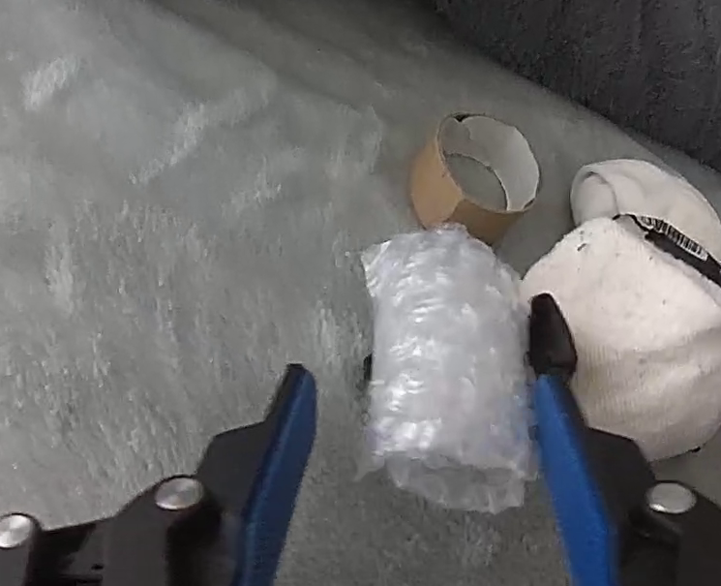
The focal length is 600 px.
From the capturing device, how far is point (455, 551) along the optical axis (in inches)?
5.17

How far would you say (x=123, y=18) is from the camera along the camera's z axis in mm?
182

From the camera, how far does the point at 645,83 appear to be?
27.7 centimetres

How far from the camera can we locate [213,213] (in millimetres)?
156

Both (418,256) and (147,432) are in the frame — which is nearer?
(147,432)

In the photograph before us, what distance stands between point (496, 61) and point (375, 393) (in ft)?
0.728

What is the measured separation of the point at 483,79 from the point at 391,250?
16.1 cm

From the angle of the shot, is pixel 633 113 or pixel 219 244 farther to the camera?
pixel 633 113

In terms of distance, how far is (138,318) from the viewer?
13.1 cm

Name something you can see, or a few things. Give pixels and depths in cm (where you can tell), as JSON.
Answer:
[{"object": "cardboard tape core", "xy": [477, 178]}, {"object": "pale grey bed cover", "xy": [43, 189], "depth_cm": 13.6}]

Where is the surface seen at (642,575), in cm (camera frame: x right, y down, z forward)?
(3.5, 3.8, 6.5)

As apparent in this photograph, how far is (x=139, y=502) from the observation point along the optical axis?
7.7 cm

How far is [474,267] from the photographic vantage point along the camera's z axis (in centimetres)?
13.5

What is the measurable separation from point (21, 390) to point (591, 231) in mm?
149

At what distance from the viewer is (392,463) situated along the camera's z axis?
109 millimetres

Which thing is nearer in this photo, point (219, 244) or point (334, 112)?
point (219, 244)

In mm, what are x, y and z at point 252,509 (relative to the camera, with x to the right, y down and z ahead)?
(-16, 31, 79)

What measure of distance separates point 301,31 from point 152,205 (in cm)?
11.9
